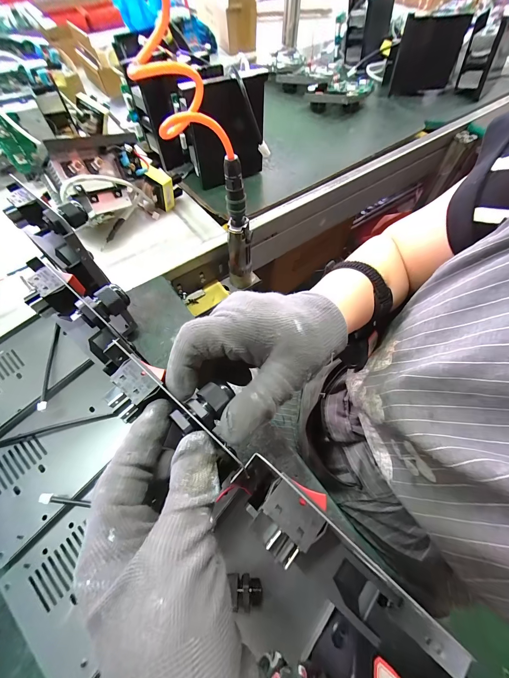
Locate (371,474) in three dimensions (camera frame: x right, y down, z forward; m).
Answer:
(0.137, 0.158, 0.313)

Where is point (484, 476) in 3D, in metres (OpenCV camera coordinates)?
(0.134, 0.080, 0.156)

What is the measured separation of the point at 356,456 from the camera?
0.320m

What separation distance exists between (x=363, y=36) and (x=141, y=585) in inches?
47.12

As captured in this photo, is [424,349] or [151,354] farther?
[151,354]

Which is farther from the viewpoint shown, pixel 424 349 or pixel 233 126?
pixel 233 126

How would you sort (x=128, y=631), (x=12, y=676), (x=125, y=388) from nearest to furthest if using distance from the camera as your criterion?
(x=128, y=631) < (x=125, y=388) < (x=12, y=676)

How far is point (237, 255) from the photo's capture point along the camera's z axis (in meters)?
0.429

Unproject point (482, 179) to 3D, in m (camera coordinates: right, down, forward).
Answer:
(0.180, -0.126, 0.211)

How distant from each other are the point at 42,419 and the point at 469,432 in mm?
400

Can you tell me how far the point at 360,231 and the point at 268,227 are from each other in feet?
3.756

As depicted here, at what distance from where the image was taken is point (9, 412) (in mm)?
302

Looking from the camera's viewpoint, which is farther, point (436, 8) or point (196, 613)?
point (436, 8)

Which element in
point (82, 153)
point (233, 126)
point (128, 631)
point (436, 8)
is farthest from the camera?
point (436, 8)

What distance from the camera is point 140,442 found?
0.147 meters

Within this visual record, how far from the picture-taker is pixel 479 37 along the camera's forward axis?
64.3 centimetres

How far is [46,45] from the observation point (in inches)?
21.74

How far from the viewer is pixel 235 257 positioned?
0.429 m

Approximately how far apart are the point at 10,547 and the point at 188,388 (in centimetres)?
25.6

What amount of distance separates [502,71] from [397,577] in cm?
124.3

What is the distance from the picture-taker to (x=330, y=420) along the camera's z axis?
34.6 centimetres

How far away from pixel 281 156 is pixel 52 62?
0.526 meters

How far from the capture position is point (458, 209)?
0.226 meters
